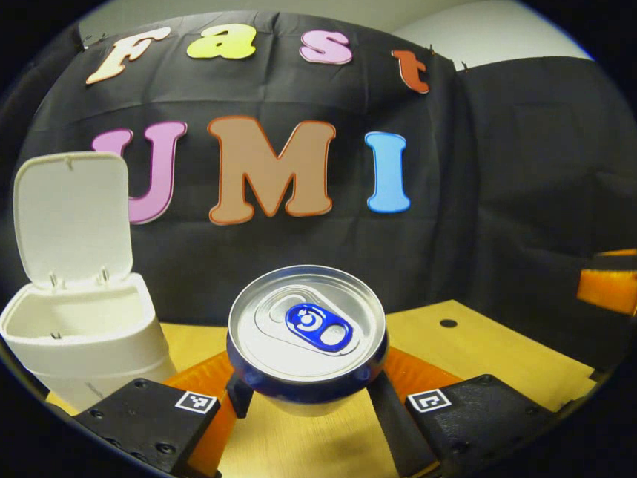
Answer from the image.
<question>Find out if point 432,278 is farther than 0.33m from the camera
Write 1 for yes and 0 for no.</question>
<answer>1</answer>
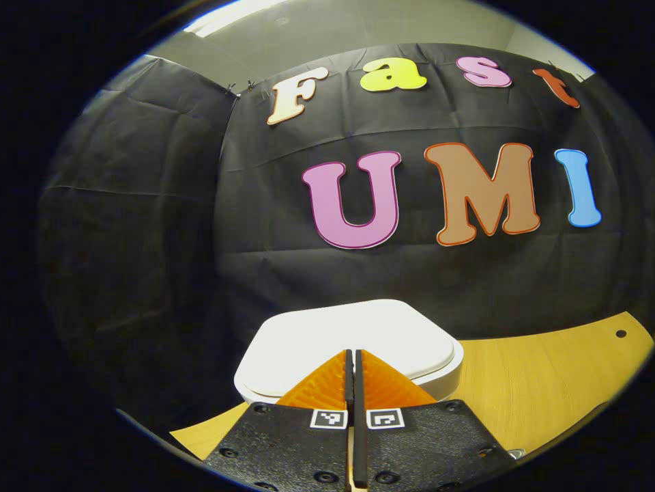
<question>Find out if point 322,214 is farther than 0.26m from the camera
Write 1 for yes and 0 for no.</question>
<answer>1</answer>
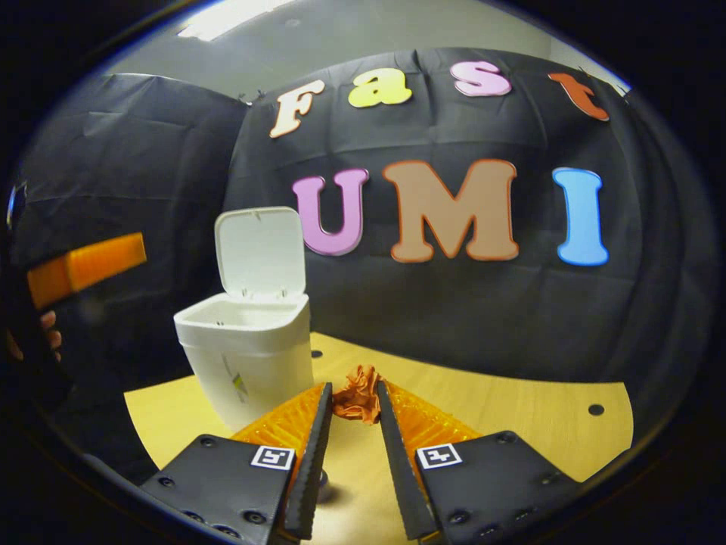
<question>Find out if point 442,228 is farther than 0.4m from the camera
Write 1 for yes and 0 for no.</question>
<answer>1</answer>
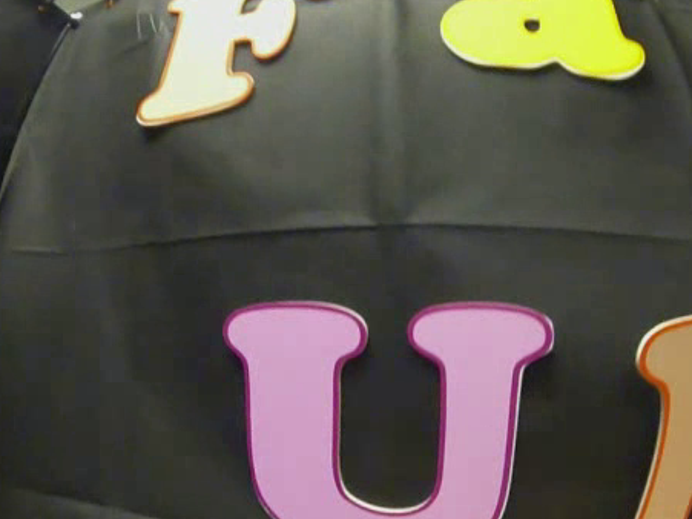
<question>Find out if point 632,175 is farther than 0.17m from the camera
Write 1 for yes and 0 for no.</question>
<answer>1</answer>
